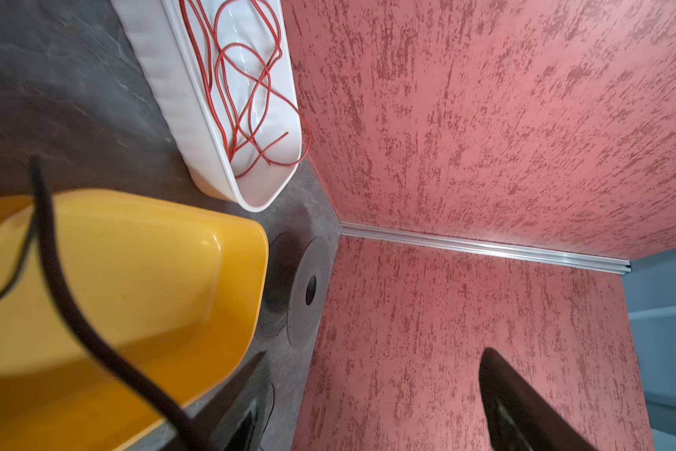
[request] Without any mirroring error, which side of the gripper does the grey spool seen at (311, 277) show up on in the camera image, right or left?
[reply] Left.
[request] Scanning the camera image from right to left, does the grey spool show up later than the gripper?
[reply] Yes.
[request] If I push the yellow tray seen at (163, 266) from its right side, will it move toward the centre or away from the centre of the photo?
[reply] Away from the centre.
